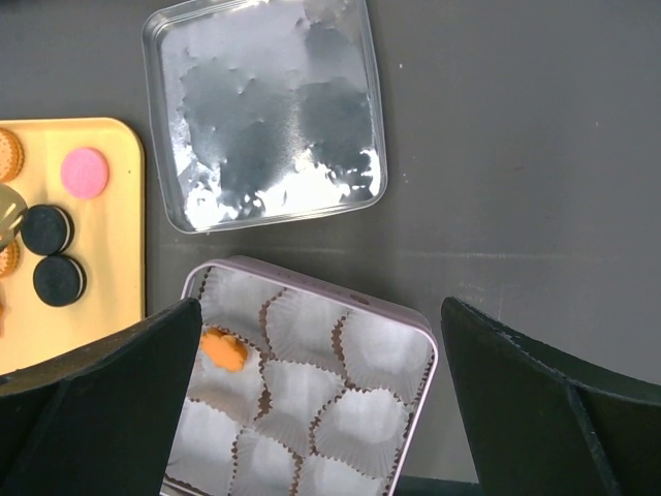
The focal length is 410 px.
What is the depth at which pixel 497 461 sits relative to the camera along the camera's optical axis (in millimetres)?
102

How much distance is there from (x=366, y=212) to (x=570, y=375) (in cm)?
24.8

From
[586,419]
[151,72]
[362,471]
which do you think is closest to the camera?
[586,419]

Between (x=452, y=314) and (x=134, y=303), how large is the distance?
12.00 inches

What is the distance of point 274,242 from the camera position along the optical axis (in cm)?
33.3

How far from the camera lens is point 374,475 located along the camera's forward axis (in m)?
0.295

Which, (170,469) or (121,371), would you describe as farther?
(170,469)

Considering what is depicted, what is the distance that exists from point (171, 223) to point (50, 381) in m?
0.284

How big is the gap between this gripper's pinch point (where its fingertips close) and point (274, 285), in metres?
0.169

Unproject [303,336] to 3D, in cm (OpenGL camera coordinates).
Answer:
(-2.1, -6.6, -31.6)

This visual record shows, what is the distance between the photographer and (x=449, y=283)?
31.2 centimetres

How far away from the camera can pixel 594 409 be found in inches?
2.59

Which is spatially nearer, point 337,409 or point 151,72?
point 337,409

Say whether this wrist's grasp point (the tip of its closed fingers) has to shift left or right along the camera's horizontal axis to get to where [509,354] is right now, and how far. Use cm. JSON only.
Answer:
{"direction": "right", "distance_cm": 4.6}

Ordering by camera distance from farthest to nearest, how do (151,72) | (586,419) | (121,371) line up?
(151,72) > (121,371) > (586,419)

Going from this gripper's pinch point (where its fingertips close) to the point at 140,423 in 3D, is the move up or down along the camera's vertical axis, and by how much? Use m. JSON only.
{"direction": "down", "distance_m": 0.023}

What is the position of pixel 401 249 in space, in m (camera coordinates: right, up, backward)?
(0.055, 0.001, -0.317)

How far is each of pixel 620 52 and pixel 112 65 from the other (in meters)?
0.403

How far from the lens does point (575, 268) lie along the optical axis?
29.7cm

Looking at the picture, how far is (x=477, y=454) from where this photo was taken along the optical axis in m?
0.115

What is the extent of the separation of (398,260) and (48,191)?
1.043 ft

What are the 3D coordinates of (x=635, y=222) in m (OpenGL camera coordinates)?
(0.220, 0.021, -0.289)

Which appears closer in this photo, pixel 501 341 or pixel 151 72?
pixel 501 341

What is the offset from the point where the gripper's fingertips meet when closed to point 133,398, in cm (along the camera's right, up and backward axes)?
(-4.4, -1.5, 5.3)

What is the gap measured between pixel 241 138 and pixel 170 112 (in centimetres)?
6.8

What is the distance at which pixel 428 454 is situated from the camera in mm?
321

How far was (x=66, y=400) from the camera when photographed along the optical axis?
72 millimetres
